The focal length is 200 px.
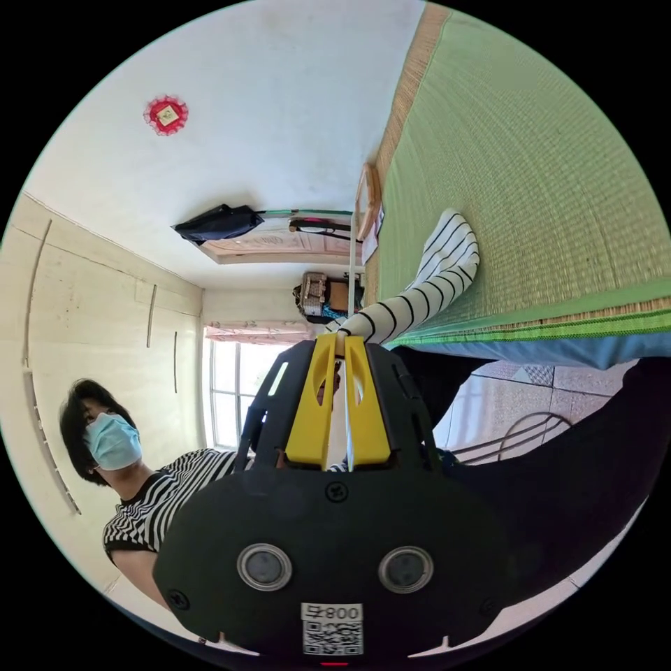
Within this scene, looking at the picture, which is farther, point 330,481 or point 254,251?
point 254,251

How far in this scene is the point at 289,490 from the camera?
0.145ft

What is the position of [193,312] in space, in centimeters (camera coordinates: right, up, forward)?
(-250.8, 50.5, 282.5)

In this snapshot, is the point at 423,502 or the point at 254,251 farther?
the point at 254,251

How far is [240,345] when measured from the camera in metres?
3.22

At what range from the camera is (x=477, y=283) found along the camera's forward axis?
265mm

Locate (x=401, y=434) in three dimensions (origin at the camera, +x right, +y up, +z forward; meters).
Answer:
(0.023, -0.034, 0.065)

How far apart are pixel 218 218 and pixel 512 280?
1721 mm

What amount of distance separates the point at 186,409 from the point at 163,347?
3.978ft

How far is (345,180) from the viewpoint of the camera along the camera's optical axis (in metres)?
0.99

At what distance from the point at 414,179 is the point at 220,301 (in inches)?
136.56

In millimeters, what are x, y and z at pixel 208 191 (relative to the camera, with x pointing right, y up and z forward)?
(-883, 1008, 922)

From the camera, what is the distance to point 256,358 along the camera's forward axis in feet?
10.62

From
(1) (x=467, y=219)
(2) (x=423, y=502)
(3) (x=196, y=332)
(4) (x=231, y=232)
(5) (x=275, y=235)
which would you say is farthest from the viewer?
(3) (x=196, y=332)

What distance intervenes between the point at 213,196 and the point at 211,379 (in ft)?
10.66

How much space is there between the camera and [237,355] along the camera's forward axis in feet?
10.57

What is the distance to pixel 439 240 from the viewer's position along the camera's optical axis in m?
0.34

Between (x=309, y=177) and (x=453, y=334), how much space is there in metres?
1.24

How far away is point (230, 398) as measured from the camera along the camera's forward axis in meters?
3.30

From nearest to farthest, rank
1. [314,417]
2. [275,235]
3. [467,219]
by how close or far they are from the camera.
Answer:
[314,417] → [467,219] → [275,235]

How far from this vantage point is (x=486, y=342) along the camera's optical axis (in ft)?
0.80

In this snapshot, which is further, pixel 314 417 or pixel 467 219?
pixel 467 219

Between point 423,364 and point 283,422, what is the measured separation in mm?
504
